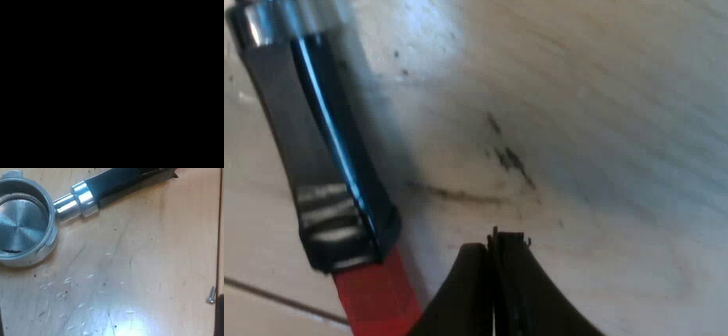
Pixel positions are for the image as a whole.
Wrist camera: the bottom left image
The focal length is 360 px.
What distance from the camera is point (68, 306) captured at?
0.855 ft

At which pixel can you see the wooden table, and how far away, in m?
(152, 271), 0.272 m

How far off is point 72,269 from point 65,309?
30 millimetres

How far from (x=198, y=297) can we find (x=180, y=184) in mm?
95

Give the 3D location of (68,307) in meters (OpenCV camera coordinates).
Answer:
(-0.032, 0.040, 0.260)

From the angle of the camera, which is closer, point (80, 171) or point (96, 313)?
point (96, 313)

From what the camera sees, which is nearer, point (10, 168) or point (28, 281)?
point (28, 281)

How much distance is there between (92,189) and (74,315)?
9.4 centimetres

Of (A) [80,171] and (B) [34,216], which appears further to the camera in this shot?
(A) [80,171]

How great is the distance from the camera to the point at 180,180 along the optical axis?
0.984ft

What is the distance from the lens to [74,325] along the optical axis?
25.6cm

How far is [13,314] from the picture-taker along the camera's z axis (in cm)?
25.7

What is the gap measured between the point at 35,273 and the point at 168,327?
0.10 m

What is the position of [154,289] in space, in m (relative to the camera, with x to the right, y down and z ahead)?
(0.031, 0.028, 0.268)

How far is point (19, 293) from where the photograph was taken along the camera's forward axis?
0.26 m

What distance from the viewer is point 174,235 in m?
0.28

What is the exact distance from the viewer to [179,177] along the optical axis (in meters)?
0.30

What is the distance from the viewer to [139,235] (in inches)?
11.09
